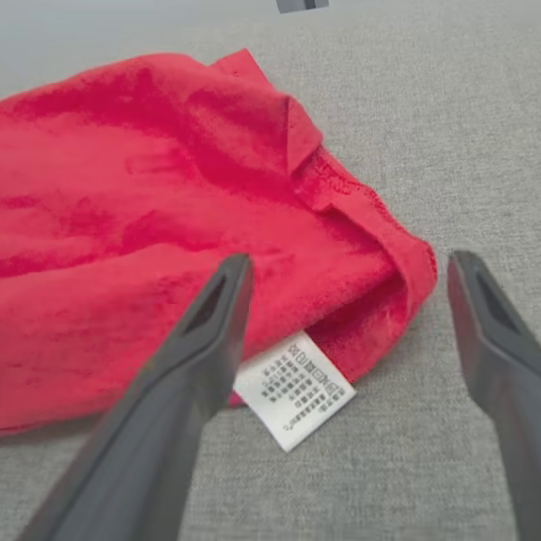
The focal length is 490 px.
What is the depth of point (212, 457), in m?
0.136
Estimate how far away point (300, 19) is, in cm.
34.2
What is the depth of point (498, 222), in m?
0.174
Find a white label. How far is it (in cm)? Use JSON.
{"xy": [292, 389], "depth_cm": 13.8}
